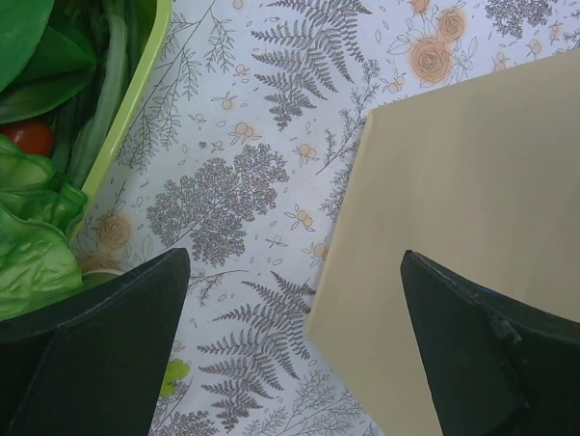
To be level with the paper bag at (485, 174), the gripper must still advance 2.5 inches.
The paper bag at (485, 174) lies to the gripper's right.
